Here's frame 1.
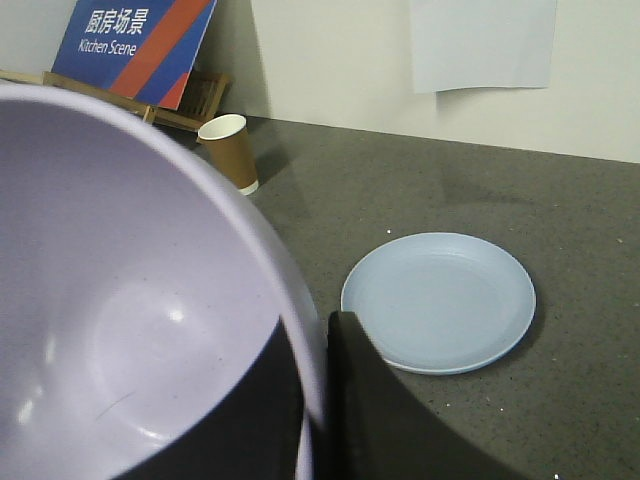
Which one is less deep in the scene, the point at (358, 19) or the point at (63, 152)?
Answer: The point at (63, 152)
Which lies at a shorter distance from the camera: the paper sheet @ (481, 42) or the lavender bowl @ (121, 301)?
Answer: The lavender bowl
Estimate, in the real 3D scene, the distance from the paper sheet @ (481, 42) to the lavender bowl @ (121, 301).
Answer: Around 74.5 cm
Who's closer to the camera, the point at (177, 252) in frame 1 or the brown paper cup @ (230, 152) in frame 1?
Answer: The point at (177, 252) in frame 1
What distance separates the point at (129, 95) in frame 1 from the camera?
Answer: Around 104.5 cm
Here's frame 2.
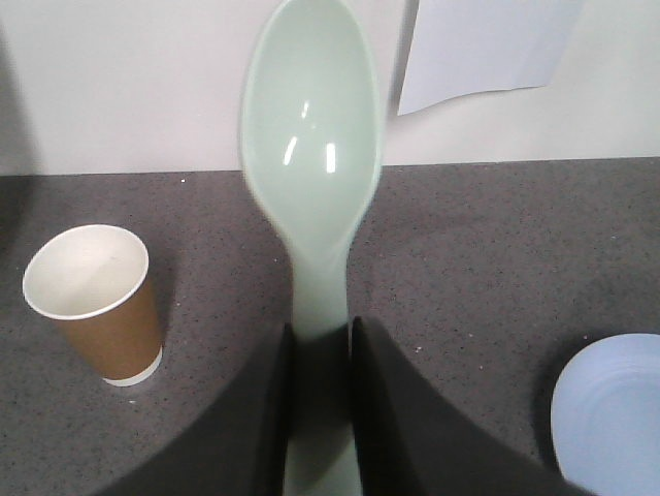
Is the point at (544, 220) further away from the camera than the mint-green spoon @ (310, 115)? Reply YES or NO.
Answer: YES
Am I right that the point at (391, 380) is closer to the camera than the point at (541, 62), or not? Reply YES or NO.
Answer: YES
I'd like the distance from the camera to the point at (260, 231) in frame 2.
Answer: Around 58.8 cm
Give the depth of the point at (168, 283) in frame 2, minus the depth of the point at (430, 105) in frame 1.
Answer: -37.9 cm
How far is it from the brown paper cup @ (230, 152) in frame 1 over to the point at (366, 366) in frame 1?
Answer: Around 79.9 cm
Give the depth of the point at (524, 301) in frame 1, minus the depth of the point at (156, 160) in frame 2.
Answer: -8.5 cm
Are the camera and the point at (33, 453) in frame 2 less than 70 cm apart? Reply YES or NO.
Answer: YES
